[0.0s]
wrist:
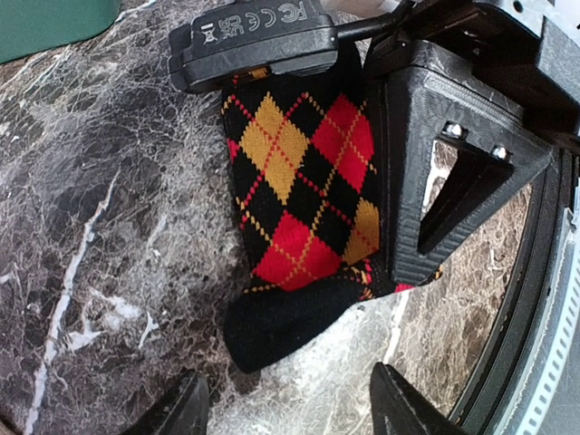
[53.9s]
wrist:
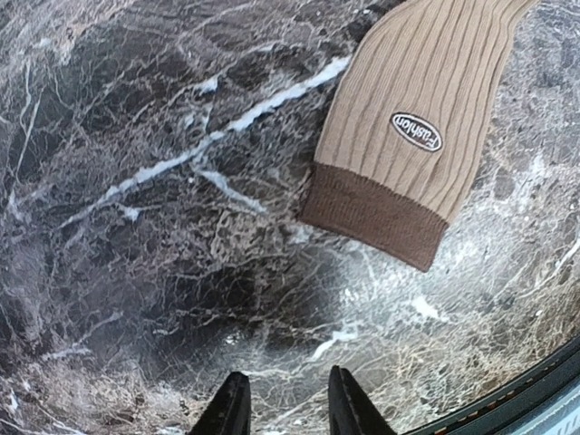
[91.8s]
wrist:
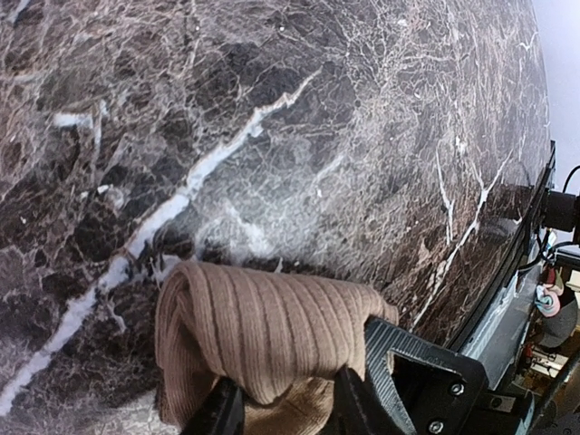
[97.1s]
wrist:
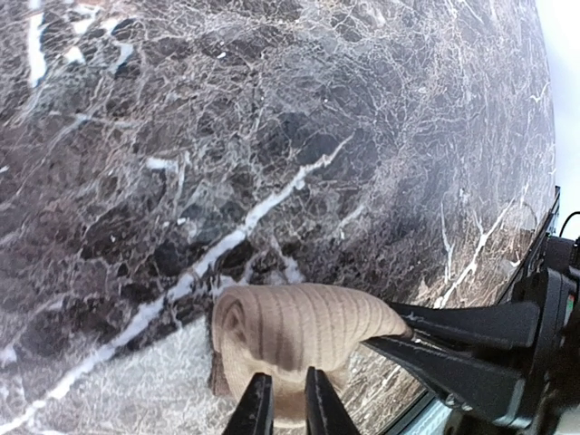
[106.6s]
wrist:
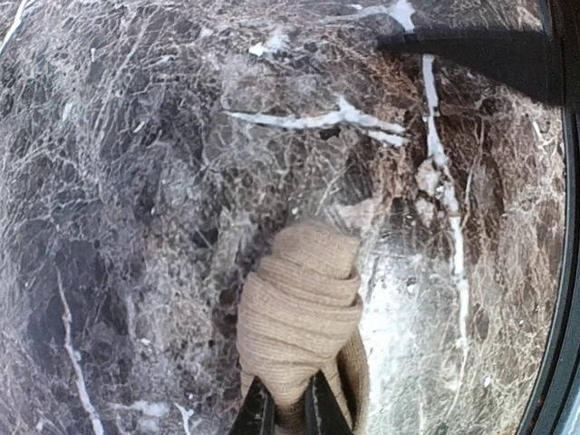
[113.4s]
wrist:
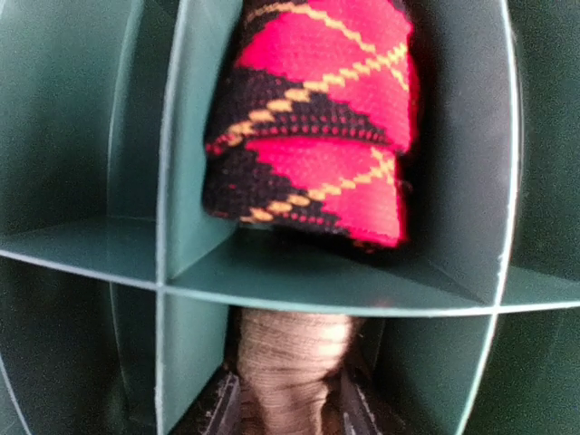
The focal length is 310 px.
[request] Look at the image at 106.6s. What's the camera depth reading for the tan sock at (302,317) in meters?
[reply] Approx. 0.079 m.
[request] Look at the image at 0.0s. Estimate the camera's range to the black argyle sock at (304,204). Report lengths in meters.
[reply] Approx. 0.147 m.
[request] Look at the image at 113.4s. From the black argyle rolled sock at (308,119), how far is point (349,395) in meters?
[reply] Approx. 0.073 m.
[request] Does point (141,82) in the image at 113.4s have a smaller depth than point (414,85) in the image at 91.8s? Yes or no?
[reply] Yes.
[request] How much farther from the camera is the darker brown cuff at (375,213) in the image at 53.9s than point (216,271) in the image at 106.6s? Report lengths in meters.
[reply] 0.028 m.
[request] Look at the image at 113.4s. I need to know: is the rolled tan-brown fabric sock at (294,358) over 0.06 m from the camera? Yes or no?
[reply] Yes.
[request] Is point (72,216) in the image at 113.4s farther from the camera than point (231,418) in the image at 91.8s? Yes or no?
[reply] Yes.
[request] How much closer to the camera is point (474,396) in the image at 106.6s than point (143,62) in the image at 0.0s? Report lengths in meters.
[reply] 0.048 m.
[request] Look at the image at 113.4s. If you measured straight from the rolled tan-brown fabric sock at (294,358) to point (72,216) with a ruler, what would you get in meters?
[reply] Approx. 0.090 m.
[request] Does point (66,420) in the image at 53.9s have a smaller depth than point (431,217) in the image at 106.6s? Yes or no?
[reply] No.
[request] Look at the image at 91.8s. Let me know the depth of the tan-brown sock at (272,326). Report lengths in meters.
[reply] Approx. 0.087 m.
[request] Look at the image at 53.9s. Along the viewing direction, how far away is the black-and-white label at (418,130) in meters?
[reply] Approx. 0.136 m.
